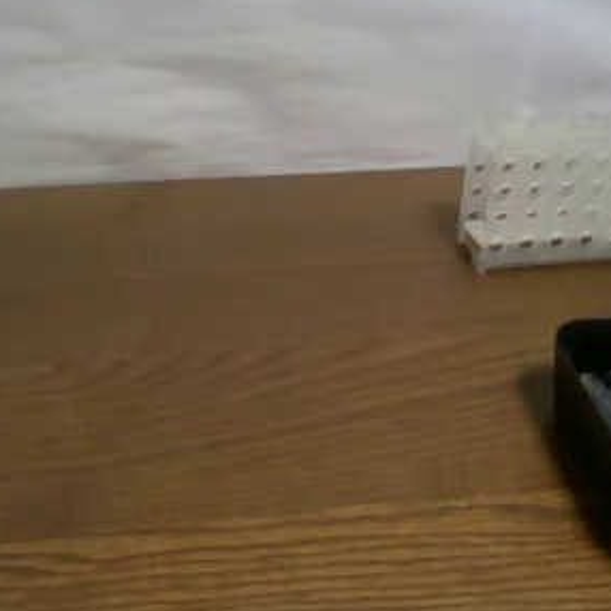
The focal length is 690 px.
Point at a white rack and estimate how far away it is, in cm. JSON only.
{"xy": [592, 189], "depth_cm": 46.6}
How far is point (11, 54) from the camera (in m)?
0.569
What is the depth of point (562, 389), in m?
0.344
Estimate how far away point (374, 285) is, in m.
0.475
